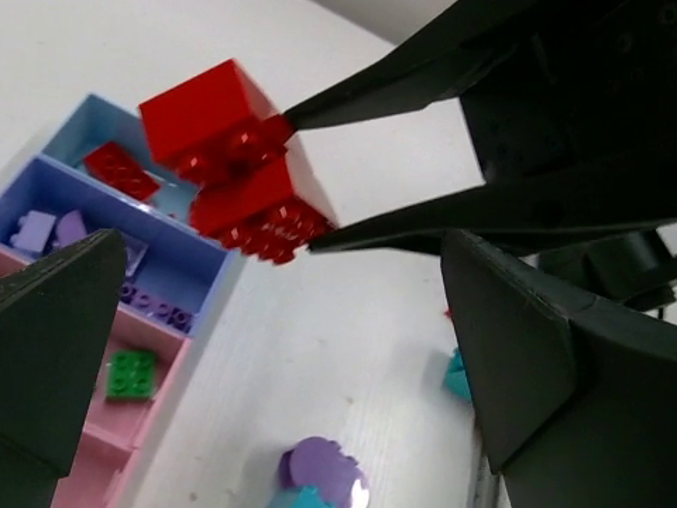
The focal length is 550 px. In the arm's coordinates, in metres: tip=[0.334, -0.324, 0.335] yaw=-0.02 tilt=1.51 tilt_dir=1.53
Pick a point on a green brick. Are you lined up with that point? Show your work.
Green brick: at (131, 369)
Spot straight below the gripper: (159, 447)
Error right in the image ≈ -0.029 m
Error up in the image ≈ 0.047 m
Image right, in the arm's axes = (cos(yaw), sin(yaw)) = (cos(-0.02), sin(-0.02)) = (1.000, -0.020)
Image up, in the arm's axes = (-sin(yaw), cos(yaw)) = (0.020, 1.000)
Move = error right · image right + error up · image up = -0.029 · (1.000, -0.020) + 0.047 · (0.020, 1.000) = (-0.028, 0.048) m
Goal = tip + move = (0.334, -0.324) + (-0.028, 0.048) = (0.306, -0.276) m
Distance to move = √((-0.028)² + 0.048²) = 0.056 m
Lined up (within 0.02 m)? 0.056 ≥ 0.02, so no
